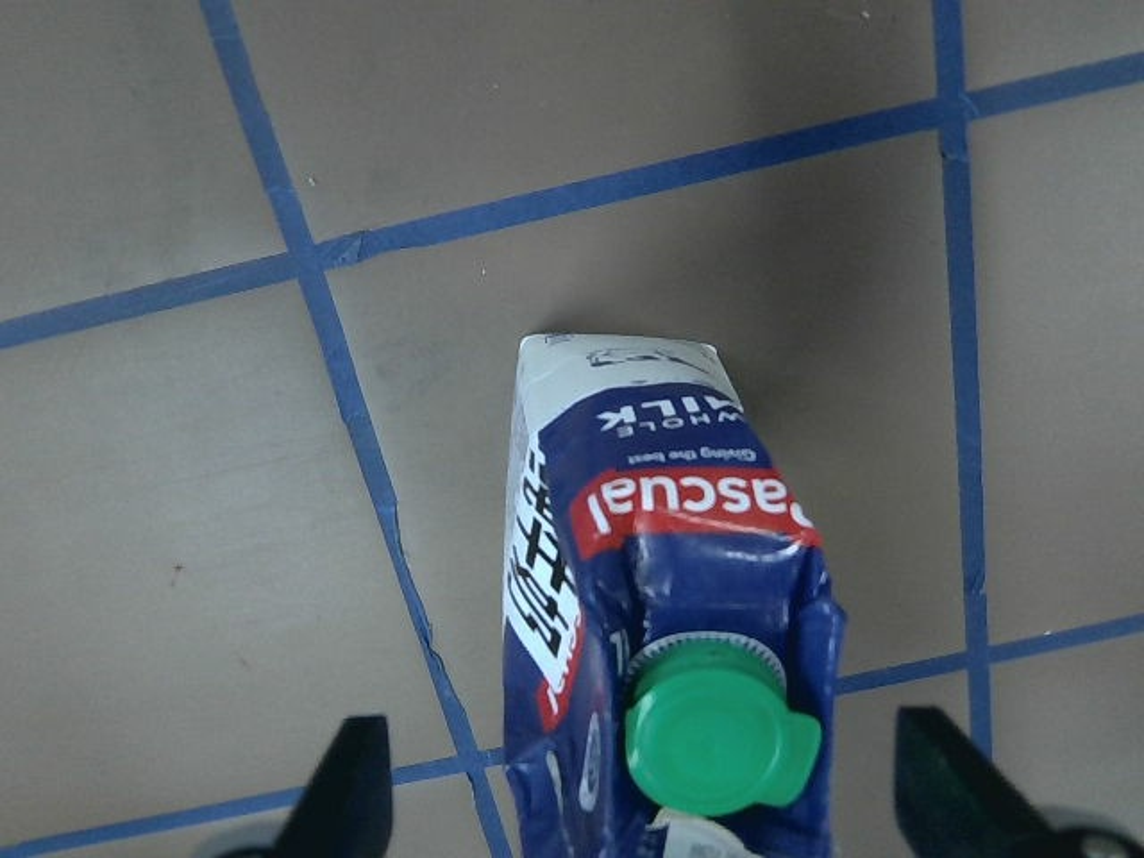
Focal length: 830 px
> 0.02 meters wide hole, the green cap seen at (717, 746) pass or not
Nope
